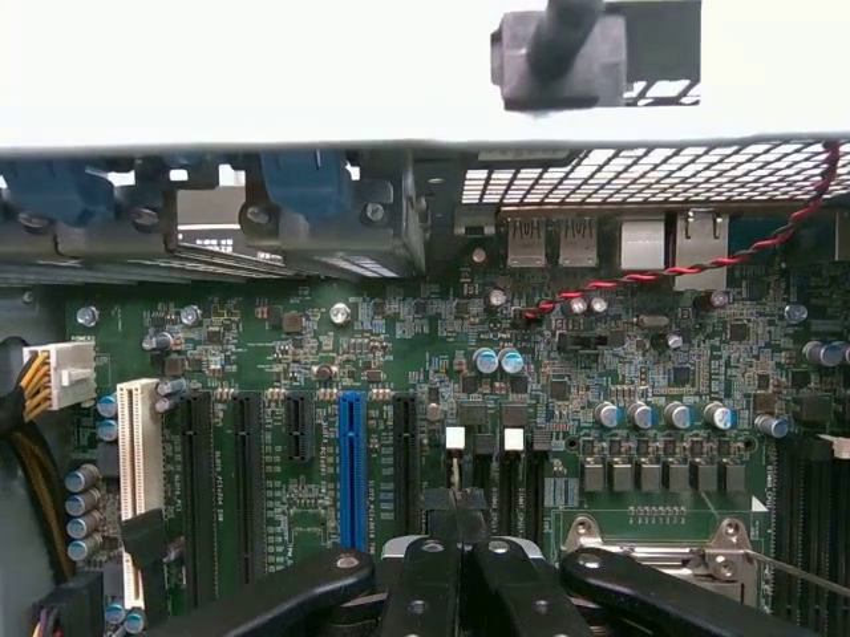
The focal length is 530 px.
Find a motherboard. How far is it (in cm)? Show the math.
Pixel: (620, 418)
Opposite edges: (74, 453), (833, 409)
Apparent span = sqrt((833 - 74)^2 + (453 - 409)^2) = 760 px
Actual span ≈ 29.2 cm
Depth = focal length * actual span / apparent span = 530 * 29.2 / 760 = 20.4 cm
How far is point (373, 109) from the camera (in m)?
0.049
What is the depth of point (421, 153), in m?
0.105
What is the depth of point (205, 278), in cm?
18.1
